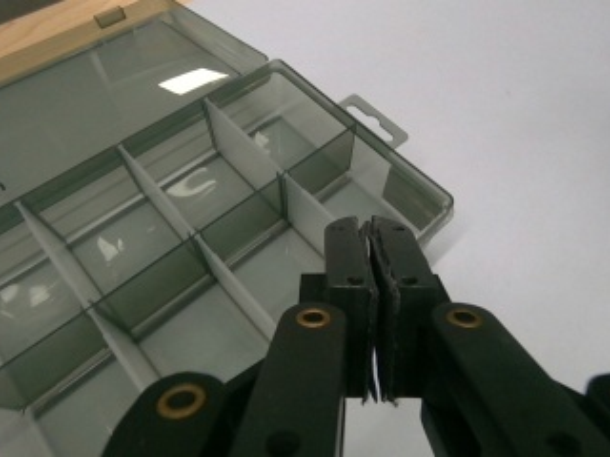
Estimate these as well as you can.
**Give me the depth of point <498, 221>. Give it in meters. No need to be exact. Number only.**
0.23

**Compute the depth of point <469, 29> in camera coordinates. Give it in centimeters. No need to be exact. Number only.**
31

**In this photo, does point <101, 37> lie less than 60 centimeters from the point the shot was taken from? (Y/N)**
Y

